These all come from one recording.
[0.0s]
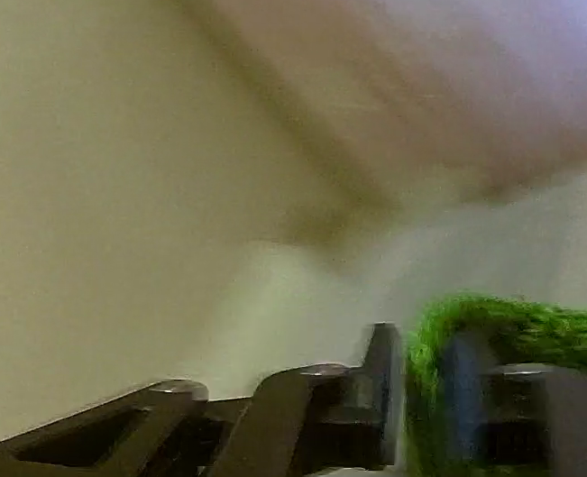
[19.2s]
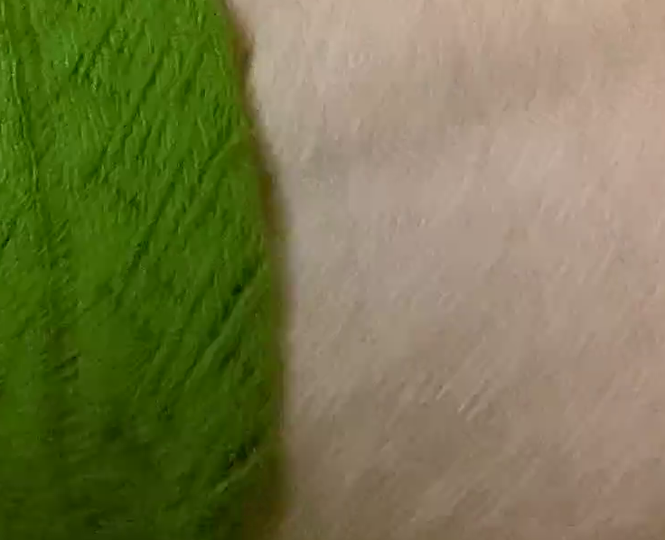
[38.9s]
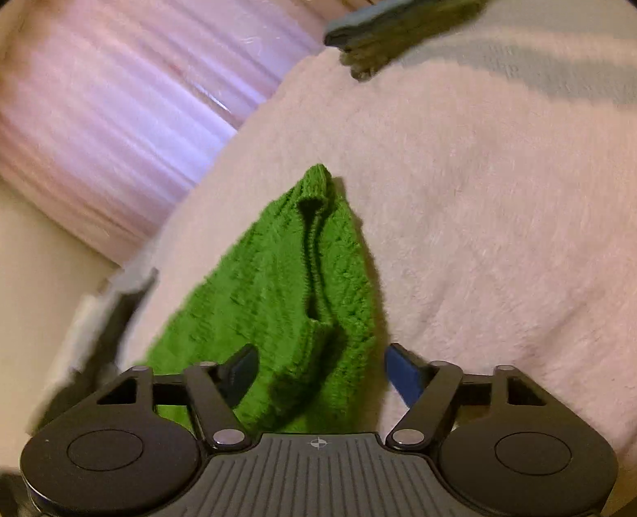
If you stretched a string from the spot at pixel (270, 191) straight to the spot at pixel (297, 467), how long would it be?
around 1.5 feet
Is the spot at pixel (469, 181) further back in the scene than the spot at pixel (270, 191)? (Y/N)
N
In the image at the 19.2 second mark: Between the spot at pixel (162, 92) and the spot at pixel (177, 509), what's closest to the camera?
the spot at pixel (177, 509)
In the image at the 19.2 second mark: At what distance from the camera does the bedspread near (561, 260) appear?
around 0.5 feet
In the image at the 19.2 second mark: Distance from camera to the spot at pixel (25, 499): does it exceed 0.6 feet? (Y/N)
N
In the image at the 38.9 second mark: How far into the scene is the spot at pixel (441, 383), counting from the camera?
around 0.3 feet
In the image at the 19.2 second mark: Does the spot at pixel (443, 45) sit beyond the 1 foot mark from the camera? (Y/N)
N
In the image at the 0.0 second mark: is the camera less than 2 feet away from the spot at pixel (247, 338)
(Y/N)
N
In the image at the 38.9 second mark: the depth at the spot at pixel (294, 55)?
around 4.3 feet
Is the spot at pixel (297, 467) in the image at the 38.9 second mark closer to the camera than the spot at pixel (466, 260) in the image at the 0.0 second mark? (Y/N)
Y
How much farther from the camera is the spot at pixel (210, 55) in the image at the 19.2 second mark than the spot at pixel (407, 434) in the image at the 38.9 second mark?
0.4 feet
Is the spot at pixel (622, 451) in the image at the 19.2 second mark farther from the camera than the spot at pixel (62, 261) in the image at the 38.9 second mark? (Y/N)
N
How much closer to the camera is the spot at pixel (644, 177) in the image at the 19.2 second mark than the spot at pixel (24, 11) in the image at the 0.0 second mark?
4.7 feet
